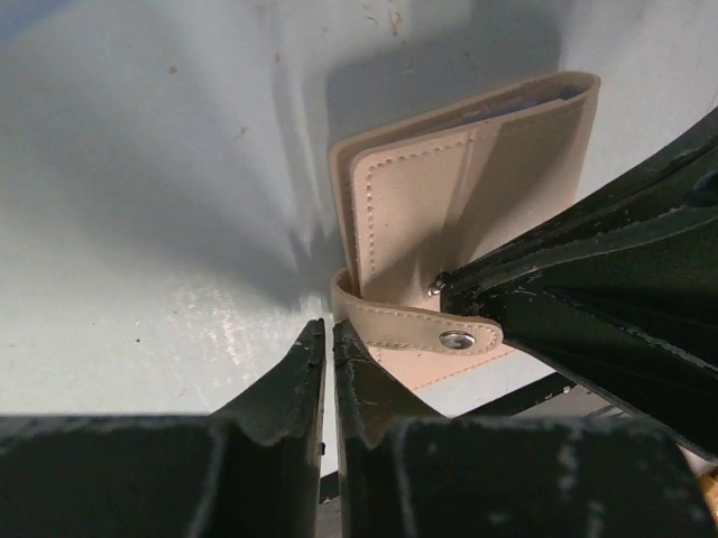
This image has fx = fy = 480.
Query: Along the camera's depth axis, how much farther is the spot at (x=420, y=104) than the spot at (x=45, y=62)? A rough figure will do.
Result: 4 centimeters
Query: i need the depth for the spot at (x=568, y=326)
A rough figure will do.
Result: 13 centimeters
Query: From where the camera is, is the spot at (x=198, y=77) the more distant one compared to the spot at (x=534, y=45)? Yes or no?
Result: no
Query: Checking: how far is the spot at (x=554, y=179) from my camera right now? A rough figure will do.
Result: 14 centimeters
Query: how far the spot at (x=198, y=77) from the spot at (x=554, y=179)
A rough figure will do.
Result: 10 centimeters
